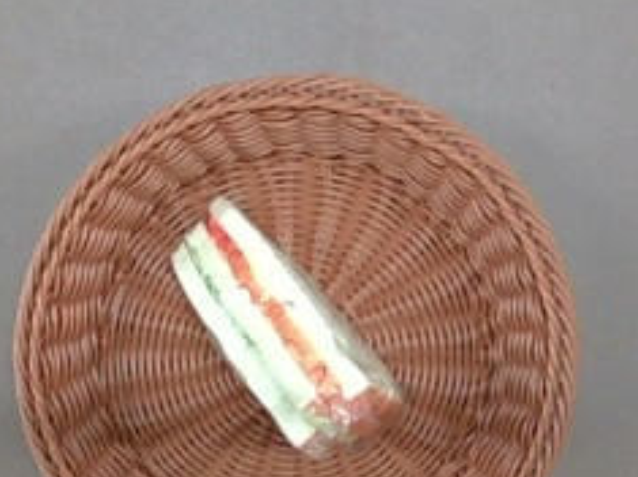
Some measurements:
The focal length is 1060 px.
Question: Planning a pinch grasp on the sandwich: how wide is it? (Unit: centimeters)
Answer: 5.2 cm, roughly.

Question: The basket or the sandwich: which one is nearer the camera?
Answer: It's the sandwich.

